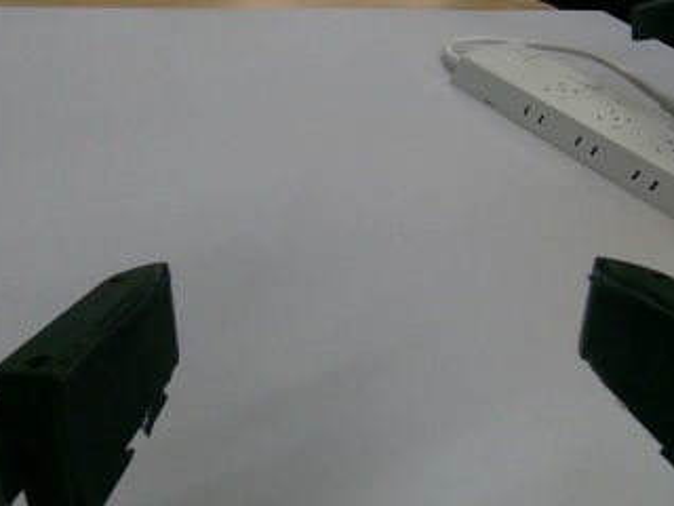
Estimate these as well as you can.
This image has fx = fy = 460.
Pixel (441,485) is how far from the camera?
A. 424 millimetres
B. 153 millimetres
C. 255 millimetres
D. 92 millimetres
B.
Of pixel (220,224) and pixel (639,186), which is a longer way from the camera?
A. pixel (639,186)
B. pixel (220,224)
A.
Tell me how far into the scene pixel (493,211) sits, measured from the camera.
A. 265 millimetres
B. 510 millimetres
A.
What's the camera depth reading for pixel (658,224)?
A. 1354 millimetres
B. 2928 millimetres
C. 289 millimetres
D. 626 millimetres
C.
